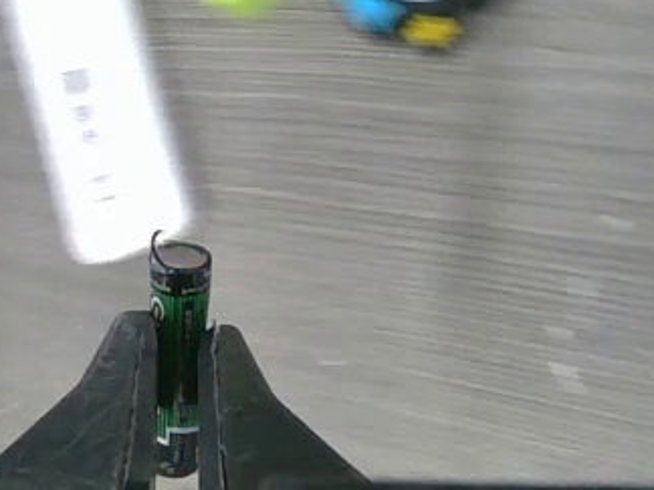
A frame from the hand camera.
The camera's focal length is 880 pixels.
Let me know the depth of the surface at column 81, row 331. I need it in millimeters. around 350 millimeters
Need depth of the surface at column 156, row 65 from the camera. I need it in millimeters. around 340 millimeters
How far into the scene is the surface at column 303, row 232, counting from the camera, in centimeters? around 31.7 centimeters
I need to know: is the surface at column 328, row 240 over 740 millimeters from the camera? no
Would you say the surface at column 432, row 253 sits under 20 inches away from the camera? yes
